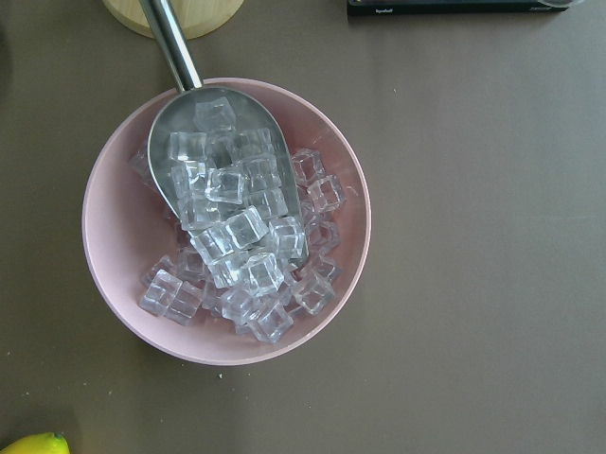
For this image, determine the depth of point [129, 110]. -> Approx. 40.7 cm.
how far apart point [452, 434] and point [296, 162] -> Approx. 27.6 cm.
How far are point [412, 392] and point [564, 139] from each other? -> Approx. 27.4 cm.
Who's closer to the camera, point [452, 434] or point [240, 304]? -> Point [240, 304].
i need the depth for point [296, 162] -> Approx. 35.0 cm.
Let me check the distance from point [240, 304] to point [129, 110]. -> Approx. 22.2 cm.
